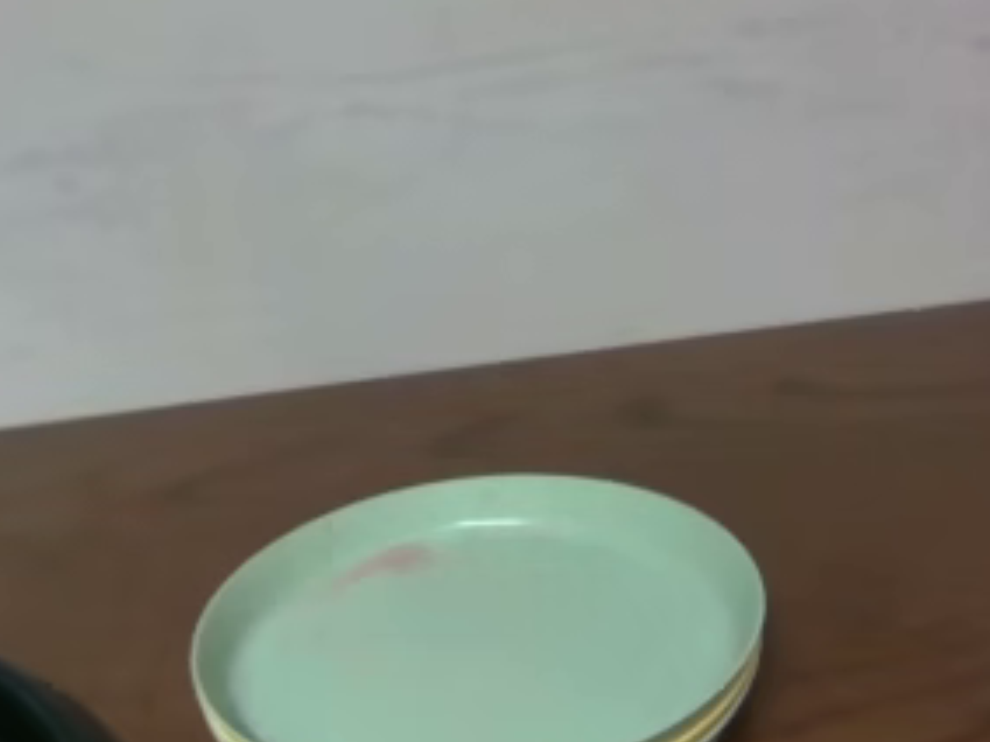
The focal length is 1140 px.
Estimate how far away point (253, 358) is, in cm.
61.2
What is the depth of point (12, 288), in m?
0.592
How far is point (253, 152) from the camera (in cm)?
55.7
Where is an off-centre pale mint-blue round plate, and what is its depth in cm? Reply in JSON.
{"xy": [470, 638], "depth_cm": 39.8}
